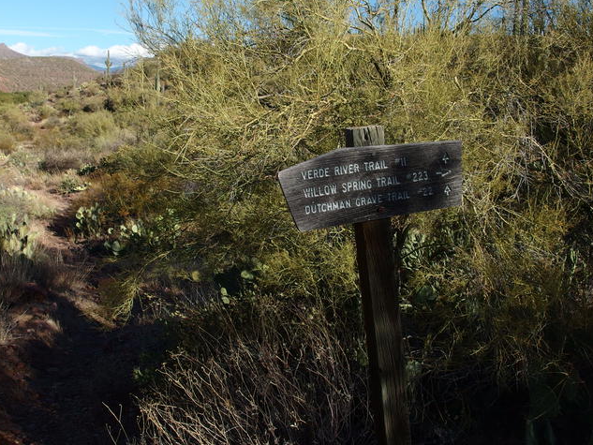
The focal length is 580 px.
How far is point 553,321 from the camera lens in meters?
4.02

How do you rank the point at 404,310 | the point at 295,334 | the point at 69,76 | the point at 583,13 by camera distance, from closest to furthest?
1. the point at 295,334
2. the point at 404,310
3. the point at 583,13
4. the point at 69,76

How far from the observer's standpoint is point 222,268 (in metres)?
5.47

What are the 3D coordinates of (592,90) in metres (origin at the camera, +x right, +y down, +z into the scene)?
(2.64, -1.18, 5.17)

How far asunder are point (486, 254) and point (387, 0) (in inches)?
95.4

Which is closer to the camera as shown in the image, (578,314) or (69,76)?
(578,314)

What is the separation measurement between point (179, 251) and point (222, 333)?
37.7 inches

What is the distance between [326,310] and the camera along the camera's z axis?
4595mm

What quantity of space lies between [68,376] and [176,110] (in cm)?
315

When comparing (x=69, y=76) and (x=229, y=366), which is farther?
(x=69, y=76)

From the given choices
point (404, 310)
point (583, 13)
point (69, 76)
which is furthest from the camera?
point (69, 76)

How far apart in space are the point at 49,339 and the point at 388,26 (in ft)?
17.2

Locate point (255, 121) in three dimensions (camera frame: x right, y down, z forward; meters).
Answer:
(-0.30, -0.73, 4.22)

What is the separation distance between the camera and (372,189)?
8.06 feet

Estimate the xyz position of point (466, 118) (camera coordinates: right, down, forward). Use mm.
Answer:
(1252, -763, 4268)

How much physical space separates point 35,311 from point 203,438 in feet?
15.7

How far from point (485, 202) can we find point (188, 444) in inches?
106

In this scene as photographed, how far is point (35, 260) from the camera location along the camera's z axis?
8.83 meters

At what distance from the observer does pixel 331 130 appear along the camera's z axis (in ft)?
14.6

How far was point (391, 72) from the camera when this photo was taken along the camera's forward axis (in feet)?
14.5

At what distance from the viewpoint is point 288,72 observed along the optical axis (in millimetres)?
4739

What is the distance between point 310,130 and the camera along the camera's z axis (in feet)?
13.9
